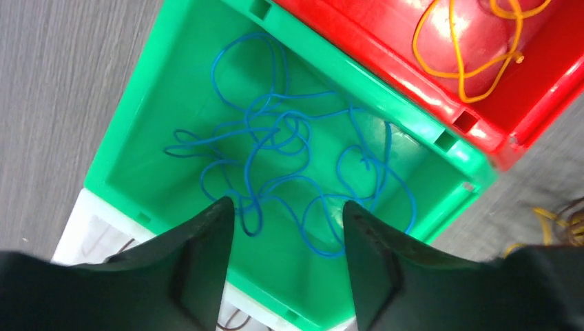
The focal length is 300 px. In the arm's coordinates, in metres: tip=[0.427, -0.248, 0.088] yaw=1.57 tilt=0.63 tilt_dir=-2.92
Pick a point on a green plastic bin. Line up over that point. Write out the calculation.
Green plastic bin: at (144, 182)
Spot straight below the gripper: (302, 170)
Offset right in the image ≈ -0.076 m
Offset up in the image ≈ 0.007 m, ignoring height (the point only appears below the landing spot because of the viewpoint)
Image right, in the arm's axes = (cos(yaw), sin(yaw)) = (cos(1.57), sin(1.57)) = (0.001, 1.000)
Image up, in the arm's axes = (-sin(yaw), cos(yaw)) = (-1.000, 0.001)
Move = offset right · image right + offset up · image up = -0.076 · (0.001, 1.000) + 0.007 · (-1.000, 0.001) = (-0.007, -0.076) m
New position = tip + move = (0.427, -0.248) + (-0.007, -0.076) = (0.420, -0.324) m
Length of the move = √((-0.007)² + (-0.076)²) = 0.076 m
Lined up already (within 0.02 m)? 0.076 ≥ 0.02, so no
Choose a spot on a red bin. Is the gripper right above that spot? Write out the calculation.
Red bin: at (522, 98)
Spot straight below the gripper: (302, 170)
Offset right in the image ≈ 0.116 m
Offset up in the image ≈ 0.051 m
Image right, in the arm's axes = (cos(yaw), sin(yaw)) = (cos(1.57), sin(1.57)) = (0.001, 1.000)
Image up, in the arm's axes = (-sin(yaw), cos(yaw)) = (-1.000, 0.001)
Move = offset right · image right + offset up · image up = 0.116 · (0.001, 1.000) + 0.051 · (-1.000, 0.001) = (-0.051, 0.116) m
New position = tip + move = (0.427, -0.248) + (-0.051, 0.116) = (0.376, -0.132) m
Length of the move = √((-0.051)² + 0.116²) = 0.127 m
Lined up (within 0.02 m)? 0.127 ≥ 0.02, so no
